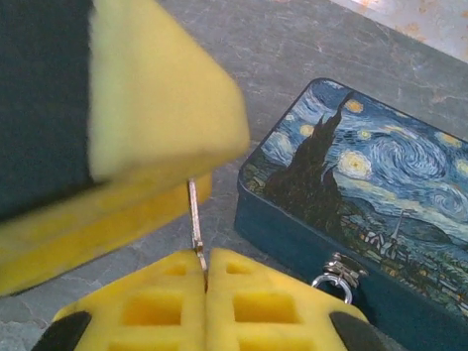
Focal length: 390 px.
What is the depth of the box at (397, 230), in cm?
27.7
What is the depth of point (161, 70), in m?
0.060
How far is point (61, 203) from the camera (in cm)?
4.8
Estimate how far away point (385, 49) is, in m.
0.464
